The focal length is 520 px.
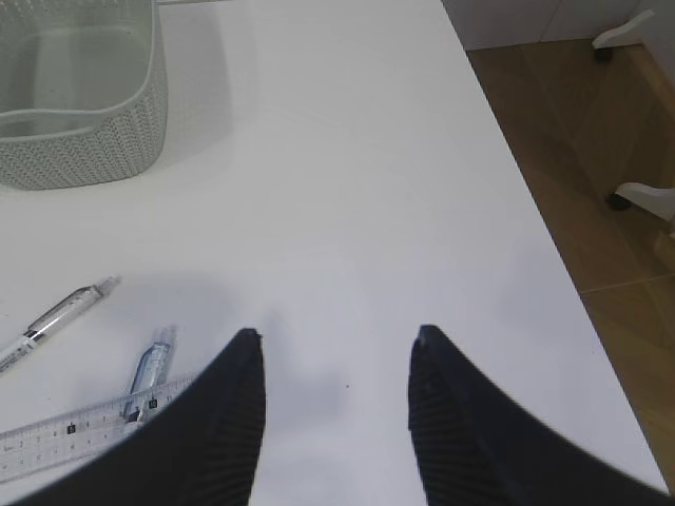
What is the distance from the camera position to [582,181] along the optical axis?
1338 millimetres

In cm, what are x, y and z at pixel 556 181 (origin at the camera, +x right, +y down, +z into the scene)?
(55.4, -13.1, 133.1)

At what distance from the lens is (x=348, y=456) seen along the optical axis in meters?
0.327

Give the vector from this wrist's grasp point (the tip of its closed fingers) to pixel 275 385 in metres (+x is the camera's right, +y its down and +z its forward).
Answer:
(-0.041, 0.076, 0.224)

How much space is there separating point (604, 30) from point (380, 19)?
136.0 centimetres

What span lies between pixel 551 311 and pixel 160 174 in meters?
0.321

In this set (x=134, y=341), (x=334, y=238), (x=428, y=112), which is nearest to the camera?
(x=134, y=341)

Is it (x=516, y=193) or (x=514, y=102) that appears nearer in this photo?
(x=516, y=193)

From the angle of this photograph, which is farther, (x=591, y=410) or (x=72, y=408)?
(x=591, y=410)

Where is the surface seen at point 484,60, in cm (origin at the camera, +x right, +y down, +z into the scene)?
(42.4, -50.5, 152.1)

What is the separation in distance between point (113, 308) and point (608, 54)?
5.388ft

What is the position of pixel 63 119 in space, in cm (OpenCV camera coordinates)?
(-17.3, -7.1, 32.8)

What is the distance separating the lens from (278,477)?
1.045 feet

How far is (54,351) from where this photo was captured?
0.344m

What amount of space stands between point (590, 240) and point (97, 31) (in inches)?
45.06

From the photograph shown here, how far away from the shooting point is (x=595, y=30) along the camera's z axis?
5.170 feet

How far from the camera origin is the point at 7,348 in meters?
0.334

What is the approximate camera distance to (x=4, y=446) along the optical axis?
31.3 cm

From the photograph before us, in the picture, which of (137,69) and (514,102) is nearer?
(137,69)

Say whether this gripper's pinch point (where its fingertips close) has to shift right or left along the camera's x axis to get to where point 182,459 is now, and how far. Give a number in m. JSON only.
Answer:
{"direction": "left", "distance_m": 0.020}

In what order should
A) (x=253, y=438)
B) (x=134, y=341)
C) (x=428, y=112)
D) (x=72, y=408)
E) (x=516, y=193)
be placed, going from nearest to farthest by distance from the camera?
(x=253, y=438) → (x=72, y=408) → (x=134, y=341) → (x=516, y=193) → (x=428, y=112)

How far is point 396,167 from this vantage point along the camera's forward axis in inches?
17.43

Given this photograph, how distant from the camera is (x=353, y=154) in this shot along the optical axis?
0.445 meters

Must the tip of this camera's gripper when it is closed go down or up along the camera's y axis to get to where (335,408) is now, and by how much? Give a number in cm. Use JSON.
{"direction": "down", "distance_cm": 9.0}

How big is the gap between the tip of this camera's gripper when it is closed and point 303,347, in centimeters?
24.5

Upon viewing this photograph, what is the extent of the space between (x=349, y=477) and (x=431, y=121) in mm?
303

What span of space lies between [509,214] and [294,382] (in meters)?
0.222
